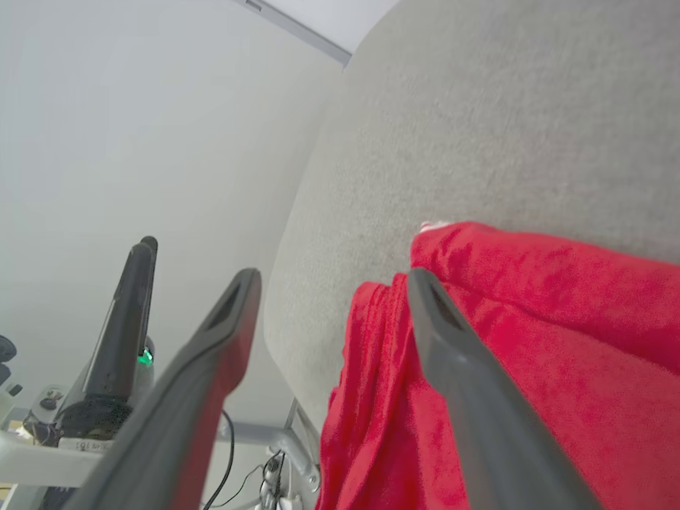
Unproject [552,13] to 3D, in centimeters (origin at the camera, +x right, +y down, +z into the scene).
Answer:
(12.1, -13.8, 21.1)

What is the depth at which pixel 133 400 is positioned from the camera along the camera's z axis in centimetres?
20.7

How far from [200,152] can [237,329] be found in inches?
31.16

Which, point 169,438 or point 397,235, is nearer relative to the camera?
point 169,438

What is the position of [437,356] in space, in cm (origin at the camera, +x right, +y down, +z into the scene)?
(2.1, 2.2, 8.2)

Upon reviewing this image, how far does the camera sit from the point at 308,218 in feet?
1.530

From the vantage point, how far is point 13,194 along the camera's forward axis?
68.3 cm

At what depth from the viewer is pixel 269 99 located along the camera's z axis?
82.0 centimetres

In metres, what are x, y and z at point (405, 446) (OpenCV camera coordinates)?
(0.028, 0.083, 0.161)

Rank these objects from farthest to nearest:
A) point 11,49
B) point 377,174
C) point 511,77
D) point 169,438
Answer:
point 11,49 > point 377,174 > point 511,77 > point 169,438

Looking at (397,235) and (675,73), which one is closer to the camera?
(675,73)

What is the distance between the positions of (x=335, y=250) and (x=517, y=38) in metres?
0.216

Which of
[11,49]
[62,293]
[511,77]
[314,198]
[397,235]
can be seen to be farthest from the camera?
[62,293]

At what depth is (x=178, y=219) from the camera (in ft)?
2.627

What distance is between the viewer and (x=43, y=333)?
0.748 m

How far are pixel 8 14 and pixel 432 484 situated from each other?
3.045ft

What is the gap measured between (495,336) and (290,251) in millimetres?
361

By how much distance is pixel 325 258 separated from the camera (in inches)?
14.77

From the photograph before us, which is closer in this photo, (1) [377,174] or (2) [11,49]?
(1) [377,174]

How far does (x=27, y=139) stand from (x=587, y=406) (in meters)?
0.905

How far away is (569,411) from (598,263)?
5.3cm

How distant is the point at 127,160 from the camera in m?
0.737

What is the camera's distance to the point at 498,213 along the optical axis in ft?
0.648
